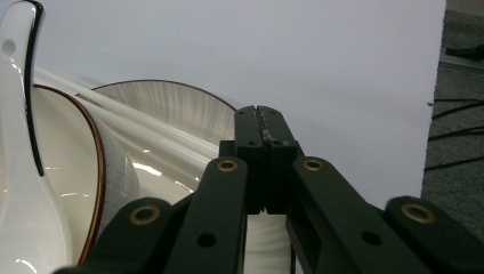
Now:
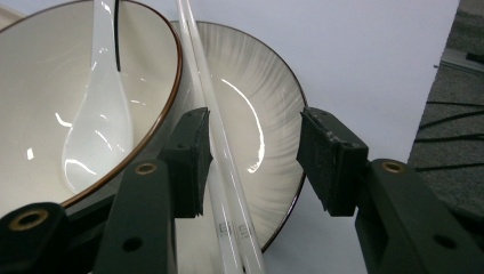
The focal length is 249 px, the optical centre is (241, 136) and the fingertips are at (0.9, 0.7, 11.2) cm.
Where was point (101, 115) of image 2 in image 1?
[25, 224]
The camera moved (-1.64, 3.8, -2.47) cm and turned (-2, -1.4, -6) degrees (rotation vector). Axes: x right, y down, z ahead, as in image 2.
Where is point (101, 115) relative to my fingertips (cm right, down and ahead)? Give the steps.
Same point in image 1: (25, 224)
Lens distortion: small
Corrected for the turn = (25, 224) rotated by (2, 1.4, 6) degrees = (30, 191)
Parallax in y = 191 - 115 = 76 px
Pixels from centre = 191 - 136 = 55 px
Depth = (focal length * move down - pixels from centre * move ahead) / parallax = (249 * 3.8 - 55 * (-2.47)) / 76 = (946.2 - (-135.85)) / 76 = 1082.05 / 76 = 14.2 cm
Right of the camera = (x - centre x) * depth / focal length = (101 - 241) * 14.2 / 249 = -8.0 cm
Down from the camera = (y - centre y) * depth / focal length = (115 - 136) * 14.2 / 249 = -1.2 cm
Offset = (right, down, depth) - fingertips = (-8.0, -1.2, 14.2) - (0.9, 0.7, 11.2) = (-8.9, -1.9, 3.0) cm
Would closing now pinch that exact spot? no
